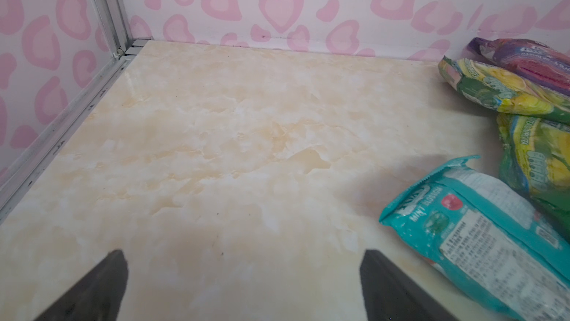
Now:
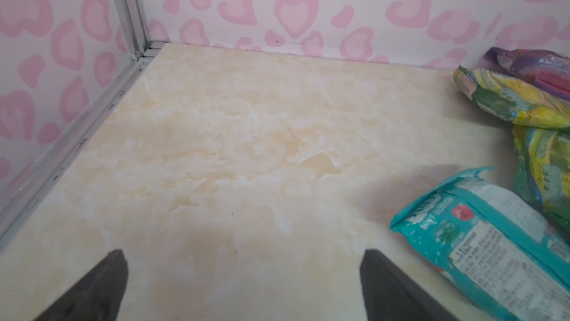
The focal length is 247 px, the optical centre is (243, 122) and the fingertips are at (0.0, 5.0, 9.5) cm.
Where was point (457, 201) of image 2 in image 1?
[445, 191]
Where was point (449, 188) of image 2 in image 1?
[437, 178]
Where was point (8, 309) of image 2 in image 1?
out of view
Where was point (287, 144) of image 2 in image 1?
[274, 139]
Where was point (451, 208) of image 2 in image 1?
[440, 198]
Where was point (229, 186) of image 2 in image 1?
[214, 185]
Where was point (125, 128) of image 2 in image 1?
[104, 129]
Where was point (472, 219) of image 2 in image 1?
[461, 208]
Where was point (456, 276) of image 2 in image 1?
[446, 268]
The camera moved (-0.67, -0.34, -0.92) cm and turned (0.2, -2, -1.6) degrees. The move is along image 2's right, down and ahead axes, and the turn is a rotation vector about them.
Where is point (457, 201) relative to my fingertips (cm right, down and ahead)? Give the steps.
Match in image 1: (445, 191)
Lens distortion: small
With the camera's turn undone = (445, 191) rotated by (-0.2, 2, 1.6) degrees = (458, 200)
Shift in x = 458 - 457 = 1 px, too small to triangulate
Estimated depth ≈ 19.8 cm
Right of the camera ≈ 17.2 cm
Down from the camera ≈ 6.0 cm
From the fingertips = (right, down, depth) - fingertips = (17.2, 6.0, 19.8) - (0.0, 5.0, 9.5) = (17.2, 1.0, 10.3) cm
Between the fingers? no
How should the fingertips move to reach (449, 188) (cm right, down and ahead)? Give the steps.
Match in image 1: (437, 178)
Lens distortion: small
With the camera's turn undone = (437, 178) rotated by (-0.2, 2, 1.6) degrees = (450, 186)
Shift in y = 186 - 188 = -2 px, too small to triangulate
Estimated depth ≈ 21.2 cm
Right of the camera ≈ 17.7 cm
Down from the camera ≈ 5.4 cm
From the fingertips = (right, down, depth) - fingertips = (17.7, 5.4, 21.2) - (0.0, 5.0, 9.5) = (17.7, 0.4, 11.7) cm
Between the fingers? no
